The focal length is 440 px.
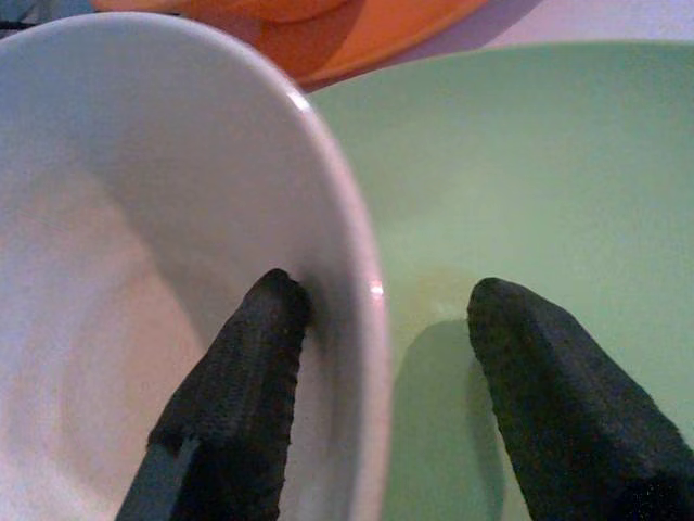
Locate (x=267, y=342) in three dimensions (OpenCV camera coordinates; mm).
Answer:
(-14, 13, 73)

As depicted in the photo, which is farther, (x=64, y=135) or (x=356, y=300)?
(x=64, y=135)

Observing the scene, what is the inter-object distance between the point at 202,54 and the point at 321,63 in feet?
0.33

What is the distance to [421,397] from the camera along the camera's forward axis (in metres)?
0.10

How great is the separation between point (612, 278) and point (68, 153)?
14.3 centimetres

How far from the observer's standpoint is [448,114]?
126mm

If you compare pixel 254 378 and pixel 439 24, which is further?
pixel 439 24

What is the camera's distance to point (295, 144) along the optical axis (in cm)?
7.5

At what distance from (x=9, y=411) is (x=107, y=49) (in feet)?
0.33

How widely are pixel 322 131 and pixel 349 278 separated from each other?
0.078 ft

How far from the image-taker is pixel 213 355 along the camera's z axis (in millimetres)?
71

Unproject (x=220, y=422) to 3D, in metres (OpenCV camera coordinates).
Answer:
(-0.018, 0.022, 0.061)

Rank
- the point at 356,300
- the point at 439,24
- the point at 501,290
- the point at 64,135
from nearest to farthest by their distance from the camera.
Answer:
the point at 356,300 → the point at 501,290 → the point at 64,135 → the point at 439,24

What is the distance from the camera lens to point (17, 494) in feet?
0.38

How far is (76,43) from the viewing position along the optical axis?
9.6cm

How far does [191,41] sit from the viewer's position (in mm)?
85

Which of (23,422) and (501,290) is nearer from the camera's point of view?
(501,290)

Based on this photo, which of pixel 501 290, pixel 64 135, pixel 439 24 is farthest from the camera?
pixel 439 24

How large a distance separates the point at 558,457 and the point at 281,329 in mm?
49

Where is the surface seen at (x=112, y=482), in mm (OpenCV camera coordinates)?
(-65, 59, 117)

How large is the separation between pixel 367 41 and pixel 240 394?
0.15 meters

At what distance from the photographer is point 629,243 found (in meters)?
0.10

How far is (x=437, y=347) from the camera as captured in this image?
0.11m
